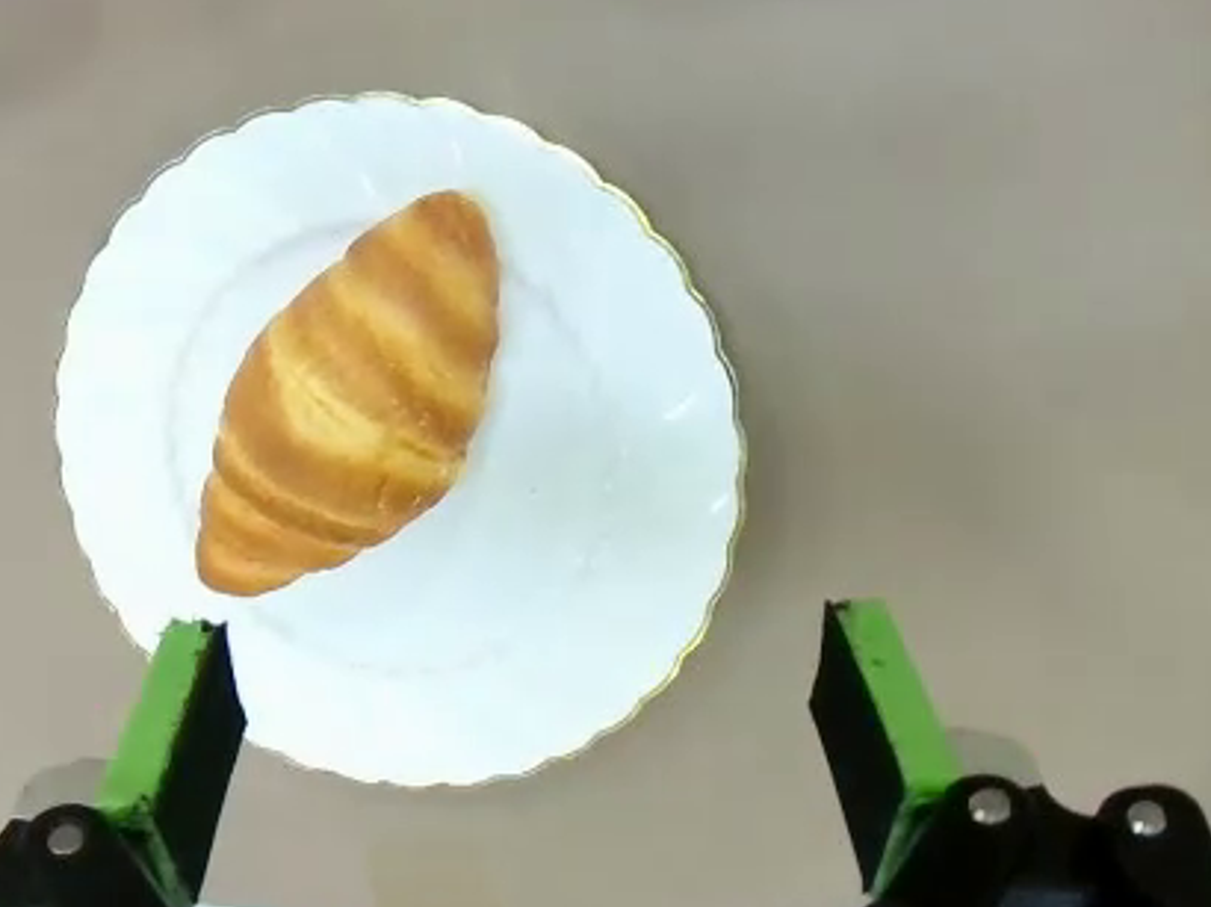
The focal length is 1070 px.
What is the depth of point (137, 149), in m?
0.336
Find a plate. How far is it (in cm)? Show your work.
Pixel: (621, 592)
Edges: (134, 204), (674, 673)
Span in the image = √((674 − 134)² + (673 − 204)²) = 715 px
Physical span ≈ 22.2 cm
Distance from the camera = focal length × physical span / span in the image = 1070 × 22.2 / 715 = 33.2 cm
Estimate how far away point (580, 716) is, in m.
0.323
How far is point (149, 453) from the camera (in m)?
0.344
